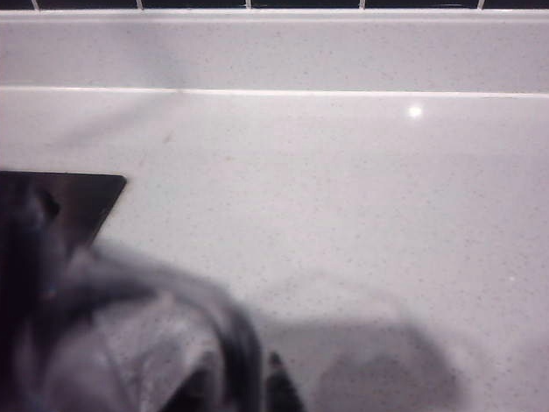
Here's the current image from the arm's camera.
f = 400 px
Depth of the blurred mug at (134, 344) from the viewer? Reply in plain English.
The blurred mug at (134, 344) appears at a camera distance of 6.1 inches.

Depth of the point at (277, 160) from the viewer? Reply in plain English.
The point at (277, 160) appears at a camera distance of 9.5 inches.

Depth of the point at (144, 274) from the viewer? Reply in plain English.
The point at (144, 274) appears at a camera distance of 7.1 inches.

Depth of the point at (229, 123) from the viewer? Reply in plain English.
The point at (229, 123) appears at a camera distance of 10.9 inches.

